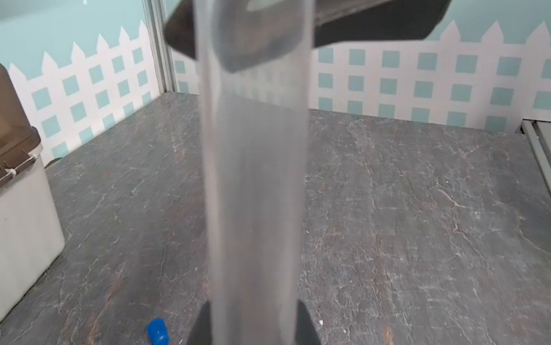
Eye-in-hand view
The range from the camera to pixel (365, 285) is 38.6 cm.
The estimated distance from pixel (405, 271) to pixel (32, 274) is 38.5 cm.
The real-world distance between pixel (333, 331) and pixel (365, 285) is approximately 6.1 cm.
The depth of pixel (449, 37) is 60.9 cm.
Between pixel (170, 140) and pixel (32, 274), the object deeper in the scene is pixel (170, 140).
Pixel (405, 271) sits 39.8 cm from the camera.
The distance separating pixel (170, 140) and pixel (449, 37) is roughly 50.8 cm.
